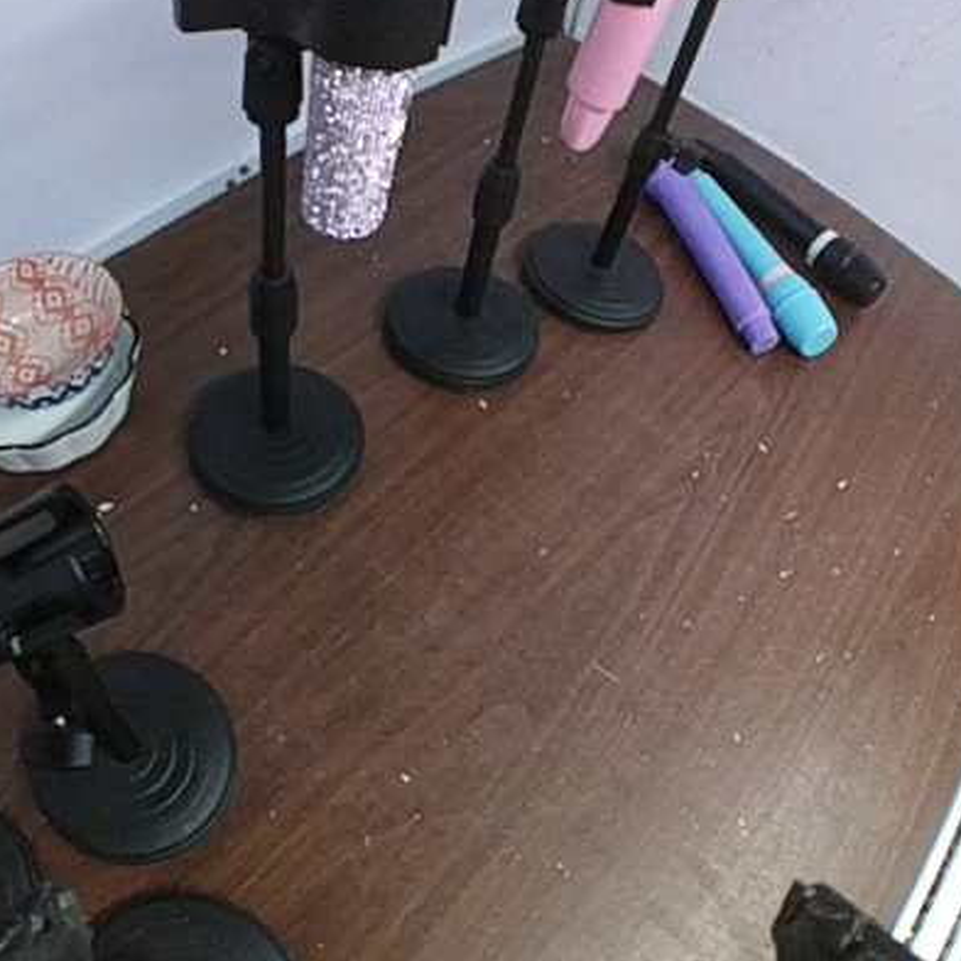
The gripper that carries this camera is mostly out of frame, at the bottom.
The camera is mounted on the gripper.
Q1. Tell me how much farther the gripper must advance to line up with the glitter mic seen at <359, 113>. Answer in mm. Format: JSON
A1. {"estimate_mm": 245}

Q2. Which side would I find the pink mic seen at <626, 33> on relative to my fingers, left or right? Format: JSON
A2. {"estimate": "right"}

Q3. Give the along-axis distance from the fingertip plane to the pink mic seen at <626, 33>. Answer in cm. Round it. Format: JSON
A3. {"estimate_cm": 34}

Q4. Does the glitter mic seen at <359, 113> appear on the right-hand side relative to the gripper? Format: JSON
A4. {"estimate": false}

